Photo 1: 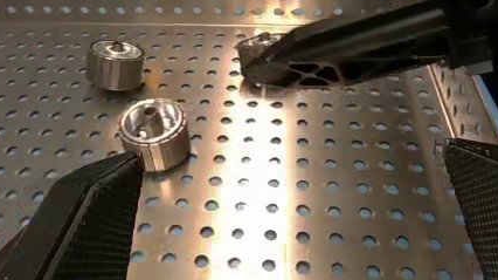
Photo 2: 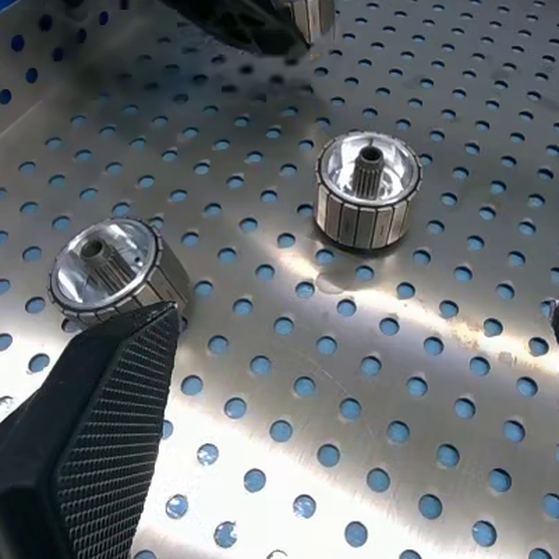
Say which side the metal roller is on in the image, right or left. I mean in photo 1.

left

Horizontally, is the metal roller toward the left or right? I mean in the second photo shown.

right

